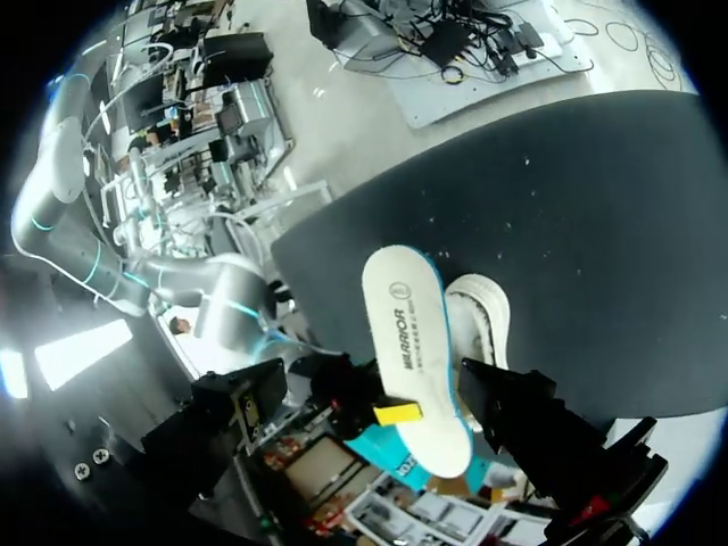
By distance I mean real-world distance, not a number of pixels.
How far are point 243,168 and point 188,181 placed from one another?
1.263m

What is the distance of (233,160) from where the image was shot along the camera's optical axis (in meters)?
1.767

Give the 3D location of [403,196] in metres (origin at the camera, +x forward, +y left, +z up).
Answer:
(0.266, -0.038, 0.097)

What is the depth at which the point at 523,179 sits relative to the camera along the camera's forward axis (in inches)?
6.44

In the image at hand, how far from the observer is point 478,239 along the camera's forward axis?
227 millimetres

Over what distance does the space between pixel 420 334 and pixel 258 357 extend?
282mm

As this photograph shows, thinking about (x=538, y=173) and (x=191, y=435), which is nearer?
(x=191, y=435)

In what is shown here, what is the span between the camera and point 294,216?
6.181 ft

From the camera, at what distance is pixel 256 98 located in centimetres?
126.9

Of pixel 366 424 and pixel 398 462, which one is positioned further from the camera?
pixel 398 462

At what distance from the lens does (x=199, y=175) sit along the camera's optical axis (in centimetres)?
264.8

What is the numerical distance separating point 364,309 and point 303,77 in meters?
1.558

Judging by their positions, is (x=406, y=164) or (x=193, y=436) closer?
(x=193, y=436)

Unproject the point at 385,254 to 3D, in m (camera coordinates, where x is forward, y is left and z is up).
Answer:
(0.155, -0.009, 0.016)

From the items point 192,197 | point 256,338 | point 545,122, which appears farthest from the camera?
point 192,197

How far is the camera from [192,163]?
97.98 inches

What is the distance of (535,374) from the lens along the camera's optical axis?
2.64 inches

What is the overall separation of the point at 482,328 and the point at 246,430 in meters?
0.215

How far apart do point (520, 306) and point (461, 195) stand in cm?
13.5

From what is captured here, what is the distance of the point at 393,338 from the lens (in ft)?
0.575

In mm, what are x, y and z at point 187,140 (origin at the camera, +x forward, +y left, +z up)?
(1219, 1425, 1082)

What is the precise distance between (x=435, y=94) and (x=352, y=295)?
79.7 centimetres

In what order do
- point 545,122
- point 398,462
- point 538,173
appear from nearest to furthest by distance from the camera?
1. point 545,122
2. point 538,173
3. point 398,462
